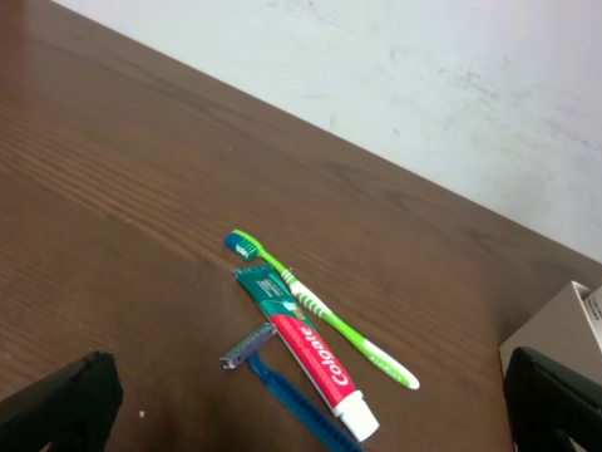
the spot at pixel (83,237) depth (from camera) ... 11.4 inches.
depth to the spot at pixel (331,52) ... 21.2 inches.
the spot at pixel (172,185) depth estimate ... 14.7 inches.
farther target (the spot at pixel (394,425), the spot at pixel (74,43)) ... The spot at pixel (74,43).
